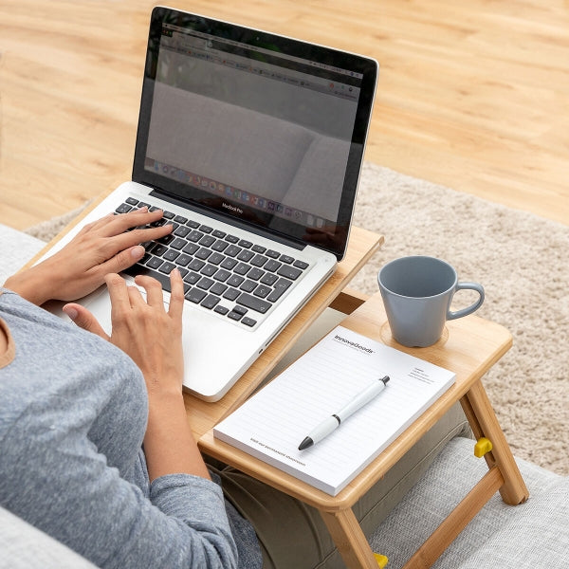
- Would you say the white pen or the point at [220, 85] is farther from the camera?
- That would be the point at [220, 85].
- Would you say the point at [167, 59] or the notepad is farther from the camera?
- That would be the point at [167, 59].
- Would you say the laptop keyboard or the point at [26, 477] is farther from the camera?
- That would be the laptop keyboard.
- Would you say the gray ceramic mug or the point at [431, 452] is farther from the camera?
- That would be the point at [431, 452].
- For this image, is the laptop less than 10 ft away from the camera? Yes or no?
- Yes
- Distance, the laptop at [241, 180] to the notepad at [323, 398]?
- 1.1 ft
